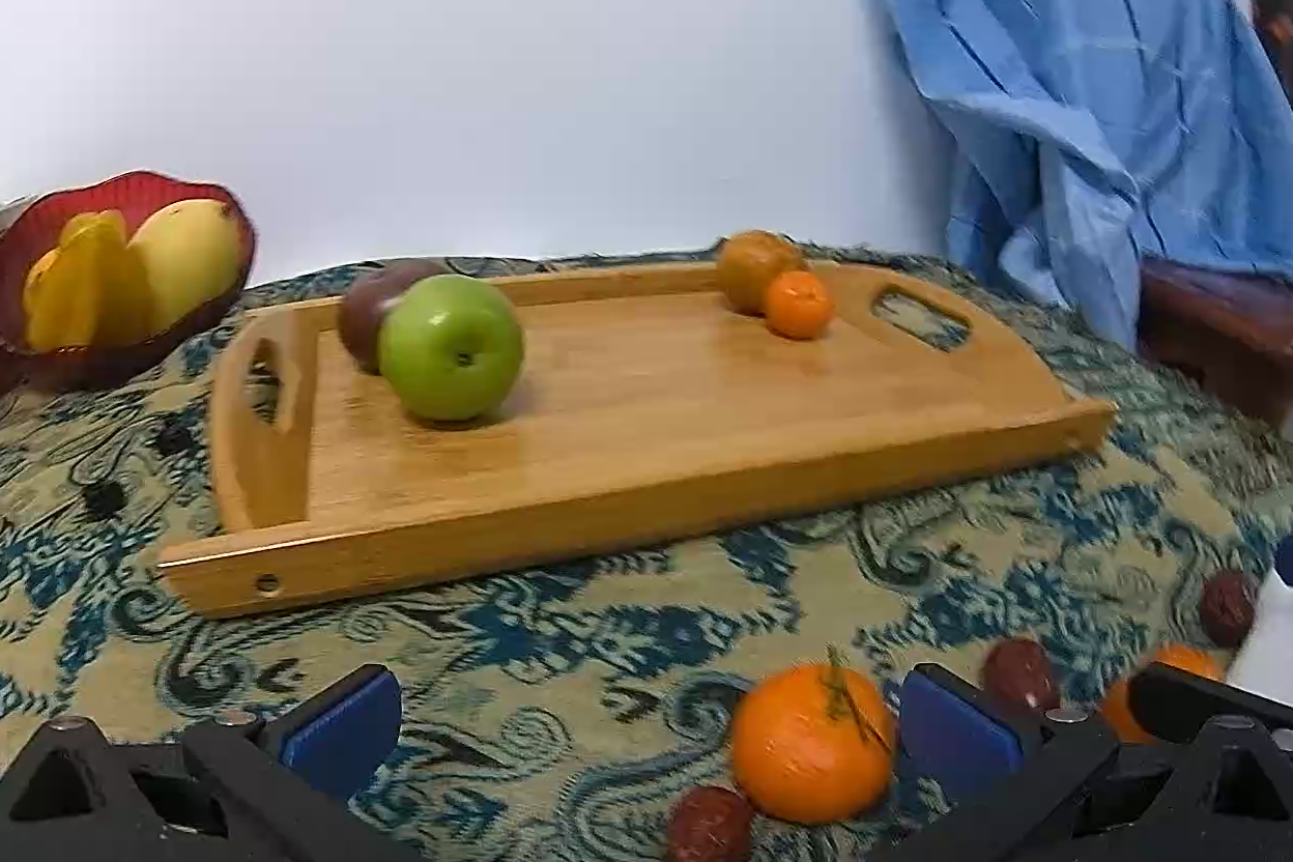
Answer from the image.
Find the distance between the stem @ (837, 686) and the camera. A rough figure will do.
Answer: Around 17 centimeters.
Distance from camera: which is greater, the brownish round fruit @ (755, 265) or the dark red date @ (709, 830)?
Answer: the brownish round fruit
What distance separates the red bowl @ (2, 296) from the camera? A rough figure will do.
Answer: Roughly 37 centimeters from the viewpoint.
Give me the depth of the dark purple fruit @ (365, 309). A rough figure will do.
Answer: Estimated at 33 centimeters.
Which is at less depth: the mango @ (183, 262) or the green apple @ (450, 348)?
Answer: That's the green apple.
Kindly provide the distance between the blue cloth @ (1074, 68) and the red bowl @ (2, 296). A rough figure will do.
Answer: Around 94 centimeters, point to point.
